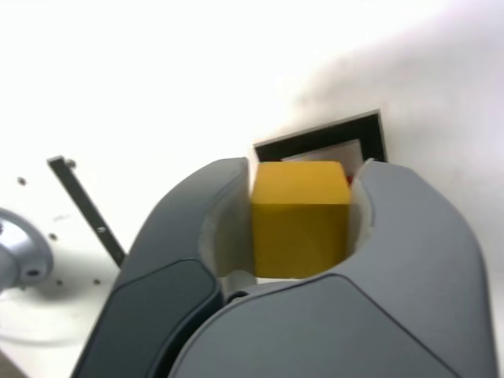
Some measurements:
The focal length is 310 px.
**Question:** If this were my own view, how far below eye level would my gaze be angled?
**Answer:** 61°

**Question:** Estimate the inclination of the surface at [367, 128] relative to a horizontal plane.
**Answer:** 0°

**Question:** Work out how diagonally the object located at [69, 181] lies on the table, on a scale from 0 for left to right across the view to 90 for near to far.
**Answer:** 70°

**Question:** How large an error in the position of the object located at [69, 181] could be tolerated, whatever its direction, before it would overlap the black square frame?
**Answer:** 17.1 centimetres

